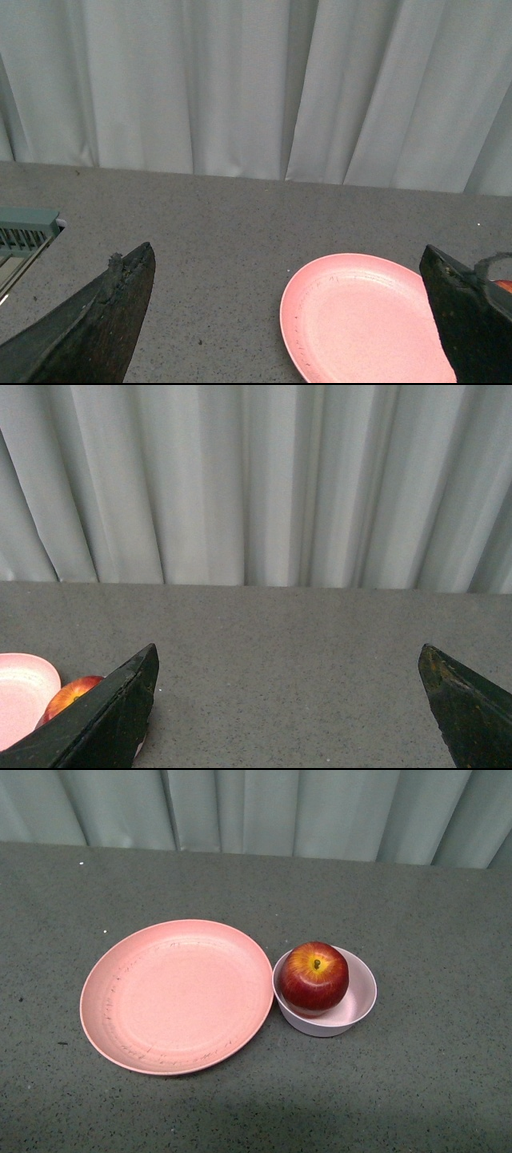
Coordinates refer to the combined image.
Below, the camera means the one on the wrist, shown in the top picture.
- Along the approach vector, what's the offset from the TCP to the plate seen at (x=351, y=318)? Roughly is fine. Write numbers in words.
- One hundred ninety-one millimetres
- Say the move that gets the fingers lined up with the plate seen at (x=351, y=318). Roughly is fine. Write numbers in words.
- Right by one hundred twelve millimetres, down by two hundred sixty-eight millimetres
